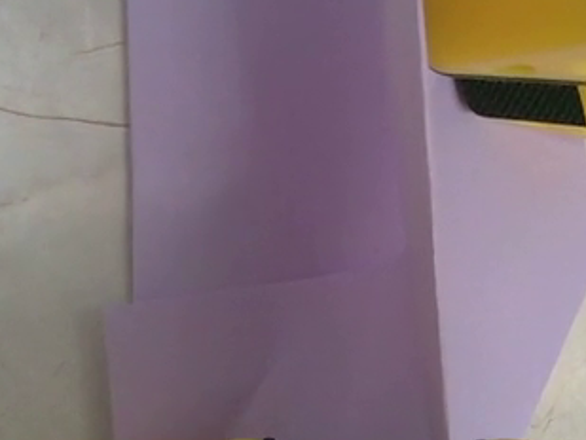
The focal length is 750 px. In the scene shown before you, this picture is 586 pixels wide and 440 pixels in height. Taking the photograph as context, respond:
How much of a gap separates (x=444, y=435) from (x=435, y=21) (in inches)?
2.55

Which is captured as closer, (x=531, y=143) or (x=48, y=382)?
(x=48, y=382)

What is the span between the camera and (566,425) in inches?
5.44

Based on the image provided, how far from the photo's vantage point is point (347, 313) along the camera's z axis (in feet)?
0.376

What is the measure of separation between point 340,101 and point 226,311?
3.9 centimetres

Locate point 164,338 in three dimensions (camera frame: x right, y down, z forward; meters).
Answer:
(-0.017, 0.016, 0.101)

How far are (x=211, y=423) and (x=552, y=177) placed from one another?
0.084m

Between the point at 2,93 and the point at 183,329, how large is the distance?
3.8 centimetres

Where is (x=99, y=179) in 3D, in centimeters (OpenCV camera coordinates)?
(-2.5, -0.5, 10.0)

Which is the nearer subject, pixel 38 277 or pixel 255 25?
pixel 38 277

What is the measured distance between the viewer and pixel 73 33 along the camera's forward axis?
10.0 cm

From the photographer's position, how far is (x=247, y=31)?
4.48 inches

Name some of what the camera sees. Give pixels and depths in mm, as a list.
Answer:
- sheet (268,118): 114 mm

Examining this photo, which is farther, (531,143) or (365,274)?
(531,143)

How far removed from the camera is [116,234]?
0.100 meters

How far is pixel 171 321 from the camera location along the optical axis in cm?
10.2

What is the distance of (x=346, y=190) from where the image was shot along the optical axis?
119mm

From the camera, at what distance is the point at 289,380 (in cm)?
10.8
